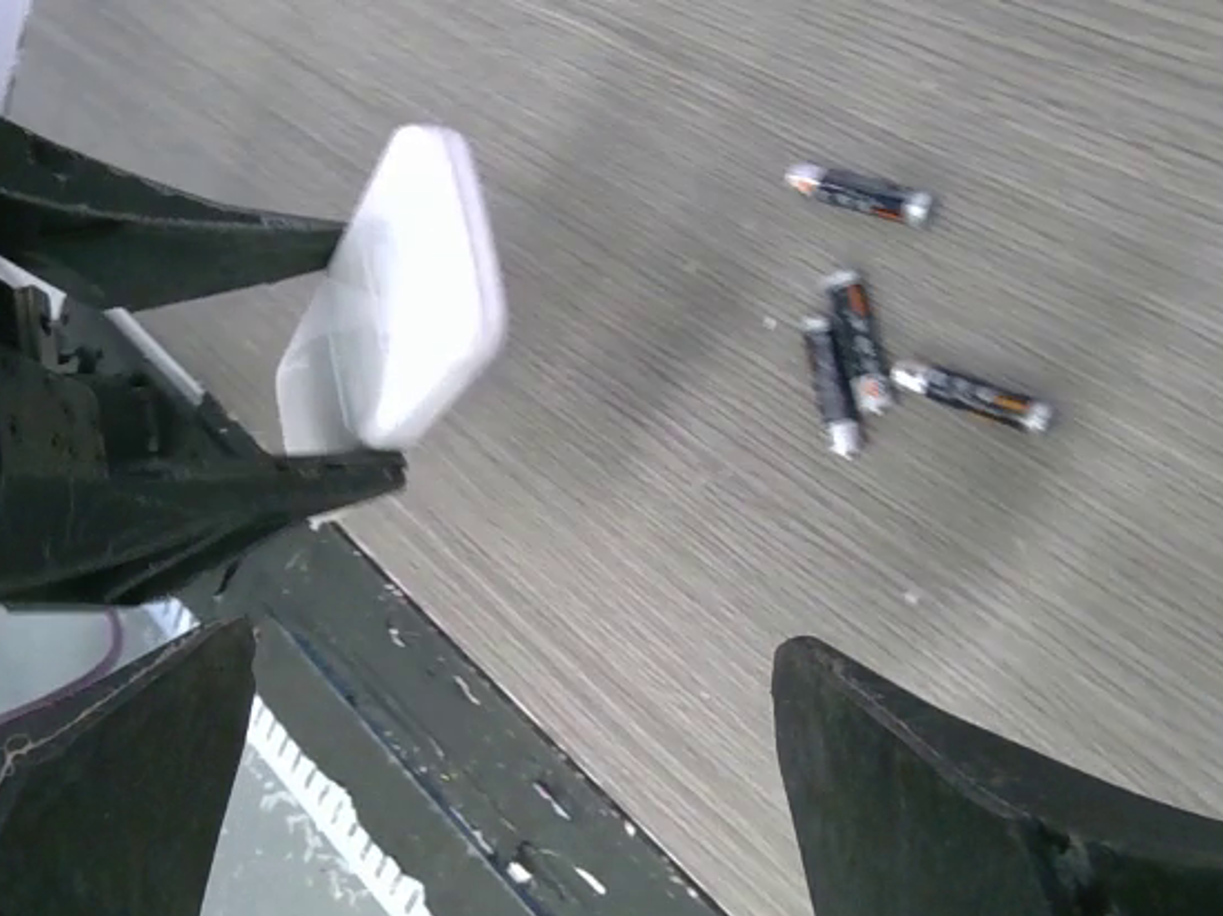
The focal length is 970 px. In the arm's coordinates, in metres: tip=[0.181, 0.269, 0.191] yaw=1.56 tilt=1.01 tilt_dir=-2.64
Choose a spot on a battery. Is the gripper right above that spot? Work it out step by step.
Battery: at (937, 383)
Going straight down, the gripper lands at: (879, 570)
Gap right in the image ≈ 0.018 m
Gap up in the image ≈ 0.054 m
Image right, in the arm's axes = (cos(yaw), sin(yaw)) = (cos(1.56), sin(1.56)) = (0.011, 1.000)
Image up, in the arm's axes = (-sin(yaw), cos(yaw)) = (-1.000, 0.011)
Move = gap right * image right + gap up * image up = 0.018 * (0.011, 1.000) + 0.054 * (-1.000, 0.011) = (-0.054, 0.019) m
Target = tip + move = (0.181, 0.269) + (-0.054, 0.019) = (0.127, 0.288) m
Length of the move = sqrt((-0.054)^2 + 0.019^2) = 0.057 m
Lined up (within 0.02 m)? 0.057 >= 0.02, so no
